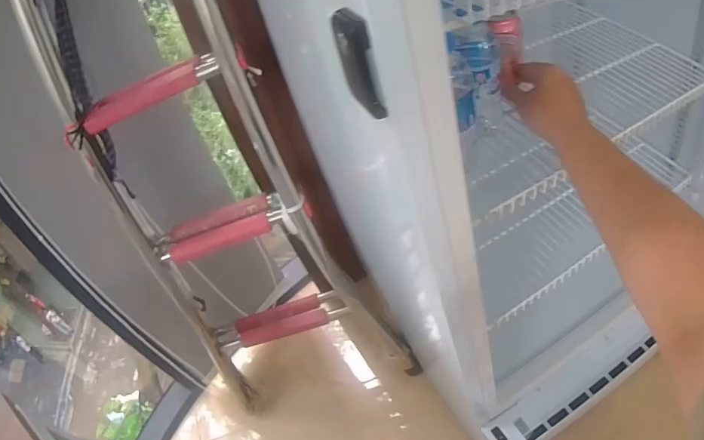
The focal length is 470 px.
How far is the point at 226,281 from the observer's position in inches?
53.79

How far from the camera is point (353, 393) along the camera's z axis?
1.24 meters

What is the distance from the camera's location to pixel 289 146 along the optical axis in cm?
103.2

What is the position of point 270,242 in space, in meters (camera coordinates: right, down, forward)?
(-0.305, 0.080, 1.701)

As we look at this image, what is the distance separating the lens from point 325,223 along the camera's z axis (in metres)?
1.18

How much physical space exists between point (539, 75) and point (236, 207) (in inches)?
24.41

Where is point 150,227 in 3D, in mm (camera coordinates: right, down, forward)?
(-423, 17, 896)

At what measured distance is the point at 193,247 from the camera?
0.87m

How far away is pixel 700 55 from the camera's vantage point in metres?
0.54

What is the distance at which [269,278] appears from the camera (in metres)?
1.35

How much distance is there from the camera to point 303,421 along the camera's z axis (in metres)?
1.25

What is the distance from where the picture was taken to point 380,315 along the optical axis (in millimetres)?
1220

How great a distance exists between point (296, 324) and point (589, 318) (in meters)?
0.65

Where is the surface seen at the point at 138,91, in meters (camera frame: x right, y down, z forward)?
(-0.364, -0.202, 0.691)
